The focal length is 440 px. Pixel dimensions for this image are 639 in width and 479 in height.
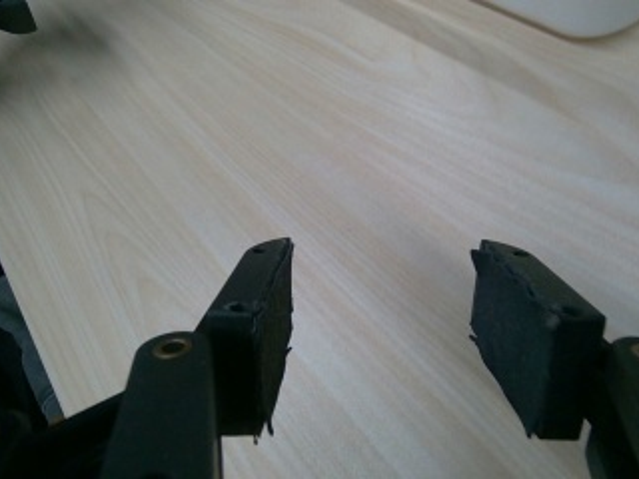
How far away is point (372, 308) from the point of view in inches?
6.65

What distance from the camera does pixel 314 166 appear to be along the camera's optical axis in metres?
0.204

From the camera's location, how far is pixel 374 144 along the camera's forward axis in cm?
19.4

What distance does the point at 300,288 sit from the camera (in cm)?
18.5

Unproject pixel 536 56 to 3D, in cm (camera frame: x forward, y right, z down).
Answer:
(17.6, 9.0, -7.6)

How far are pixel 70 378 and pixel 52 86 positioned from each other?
0.226 metres

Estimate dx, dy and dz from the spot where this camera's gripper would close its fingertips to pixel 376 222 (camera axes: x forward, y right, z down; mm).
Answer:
(69, 9, -14)

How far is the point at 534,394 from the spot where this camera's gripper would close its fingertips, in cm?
4.9

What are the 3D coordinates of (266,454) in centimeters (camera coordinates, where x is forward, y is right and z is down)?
(16.7, -2.0, 8.2)

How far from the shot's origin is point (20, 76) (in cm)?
35.6

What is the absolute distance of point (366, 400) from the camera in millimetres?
158

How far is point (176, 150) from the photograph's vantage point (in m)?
0.249

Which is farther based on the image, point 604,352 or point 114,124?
point 114,124

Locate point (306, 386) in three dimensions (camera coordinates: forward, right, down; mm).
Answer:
(169, -5, 57)

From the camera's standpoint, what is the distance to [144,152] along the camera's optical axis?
0.853 feet

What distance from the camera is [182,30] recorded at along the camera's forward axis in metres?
0.287

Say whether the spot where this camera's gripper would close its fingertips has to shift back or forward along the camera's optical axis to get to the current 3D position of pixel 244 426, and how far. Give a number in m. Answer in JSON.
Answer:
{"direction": "back", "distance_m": 0.037}

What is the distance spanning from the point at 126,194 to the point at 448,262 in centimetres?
18.6

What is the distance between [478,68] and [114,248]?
20.5 cm

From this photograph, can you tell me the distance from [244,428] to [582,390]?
5.7 centimetres

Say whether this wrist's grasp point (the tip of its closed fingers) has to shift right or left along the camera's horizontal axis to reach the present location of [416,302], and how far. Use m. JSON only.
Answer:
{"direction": "right", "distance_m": 0.022}

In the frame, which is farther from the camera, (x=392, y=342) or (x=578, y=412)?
(x=392, y=342)

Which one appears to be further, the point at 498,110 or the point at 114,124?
the point at 114,124

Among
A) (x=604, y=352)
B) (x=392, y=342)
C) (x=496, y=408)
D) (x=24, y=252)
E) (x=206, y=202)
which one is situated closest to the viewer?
(x=604, y=352)

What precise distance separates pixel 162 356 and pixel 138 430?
15 millimetres

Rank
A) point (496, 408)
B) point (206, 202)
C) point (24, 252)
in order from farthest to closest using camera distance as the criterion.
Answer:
1. point (24, 252)
2. point (206, 202)
3. point (496, 408)

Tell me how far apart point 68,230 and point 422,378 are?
0.223m
